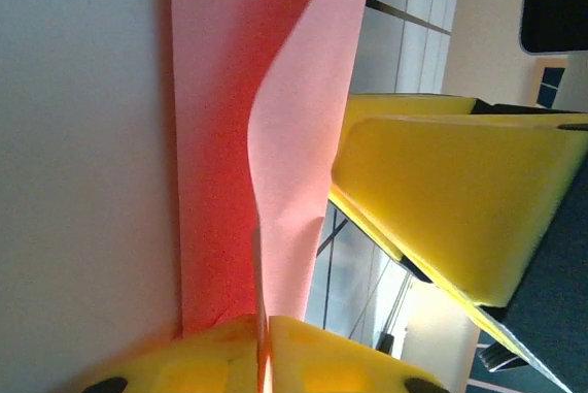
The approach depth from the fingertips to the paper at pixel <289, 143> is about 1.1in.
Relative to where the gripper currently aims, the paper at pixel <289, 143> lies 0.3in to the right and 1.4in up.
